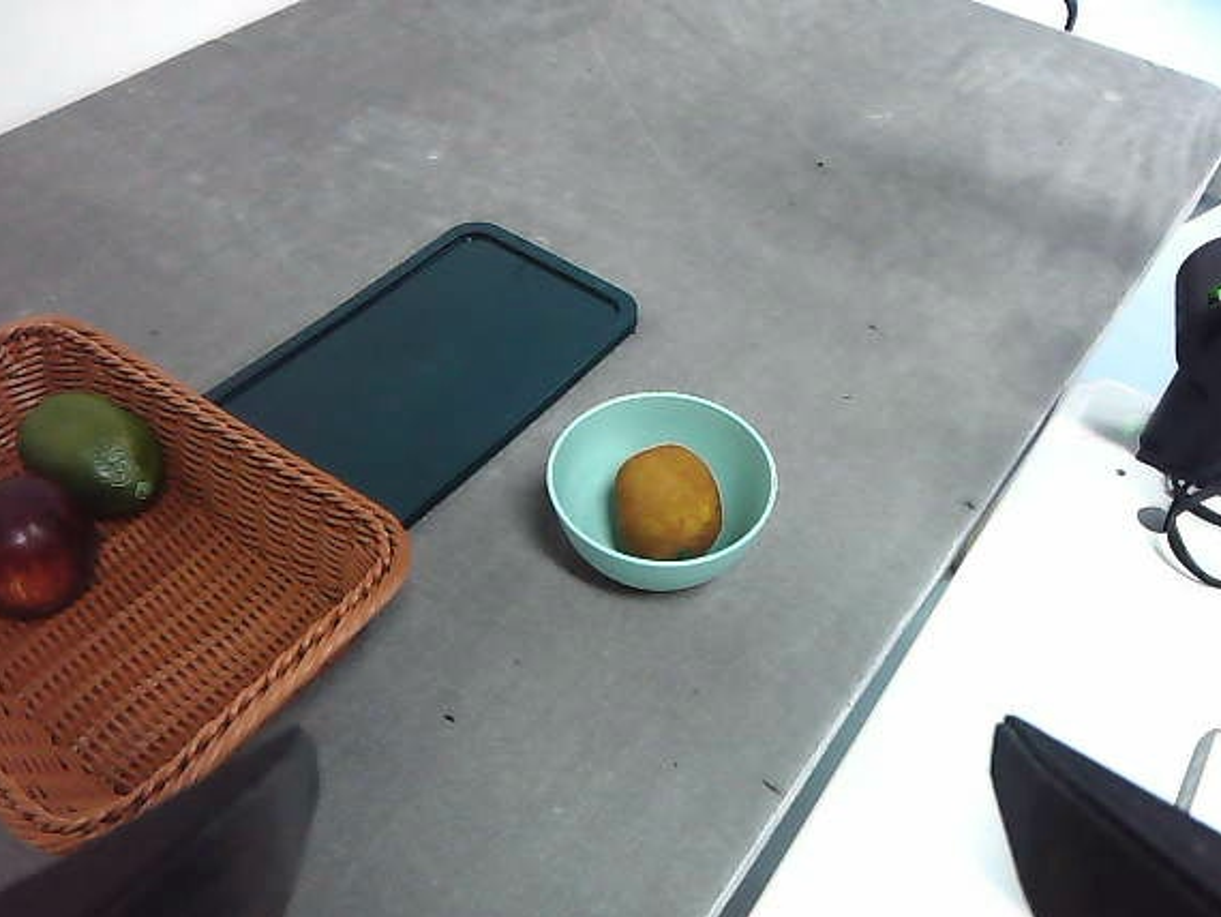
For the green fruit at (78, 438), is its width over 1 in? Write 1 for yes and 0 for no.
1
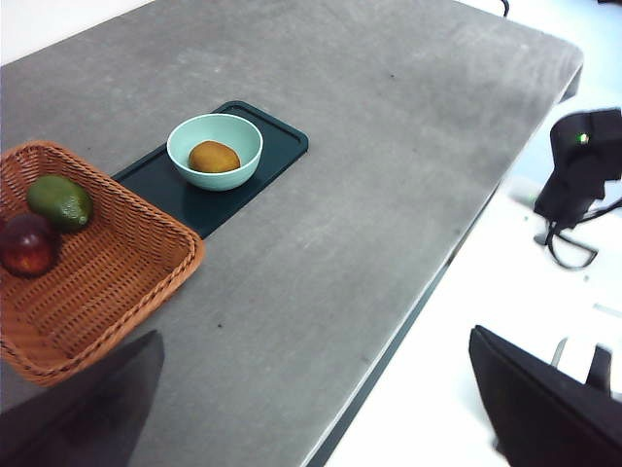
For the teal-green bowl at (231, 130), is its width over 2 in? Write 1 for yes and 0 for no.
1
